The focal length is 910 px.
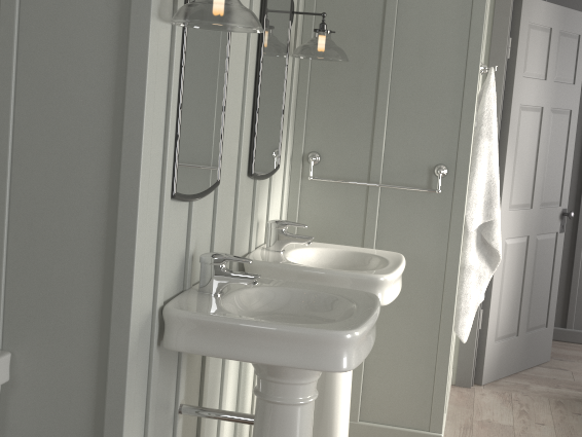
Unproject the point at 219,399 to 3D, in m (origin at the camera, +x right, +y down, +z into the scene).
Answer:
(-0.25, 0.63, 3.19)

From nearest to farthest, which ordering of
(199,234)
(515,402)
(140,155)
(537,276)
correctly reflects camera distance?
1. (140,155)
2. (199,234)
3. (515,402)
4. (537,276)

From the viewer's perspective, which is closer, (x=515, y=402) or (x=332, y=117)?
(x=332, y=117)

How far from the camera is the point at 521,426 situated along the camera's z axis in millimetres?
4370

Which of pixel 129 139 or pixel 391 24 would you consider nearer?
pixel 129 139

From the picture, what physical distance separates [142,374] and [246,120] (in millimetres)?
1029

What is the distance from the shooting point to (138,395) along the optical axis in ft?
7.83

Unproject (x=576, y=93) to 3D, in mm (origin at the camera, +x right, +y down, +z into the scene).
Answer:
(1679, -738, 5272)

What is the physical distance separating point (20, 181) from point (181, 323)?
55cm

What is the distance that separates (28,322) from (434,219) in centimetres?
199

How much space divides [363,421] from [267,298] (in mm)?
1416

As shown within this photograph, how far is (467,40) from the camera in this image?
12.2 feet

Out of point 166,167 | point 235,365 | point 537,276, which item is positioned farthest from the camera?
point 537,276

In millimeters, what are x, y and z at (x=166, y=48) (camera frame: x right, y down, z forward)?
(-315, -429, 2296)

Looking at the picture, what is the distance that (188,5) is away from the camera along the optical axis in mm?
2177

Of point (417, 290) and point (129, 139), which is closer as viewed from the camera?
point (129, 139)

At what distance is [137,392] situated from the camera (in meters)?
2.38

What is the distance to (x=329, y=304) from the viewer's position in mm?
2778

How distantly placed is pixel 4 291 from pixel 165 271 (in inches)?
16.0

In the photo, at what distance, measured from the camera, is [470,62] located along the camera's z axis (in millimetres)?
3720

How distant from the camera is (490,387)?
4941mm

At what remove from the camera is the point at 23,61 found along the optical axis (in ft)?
7.36

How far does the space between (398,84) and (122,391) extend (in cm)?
201
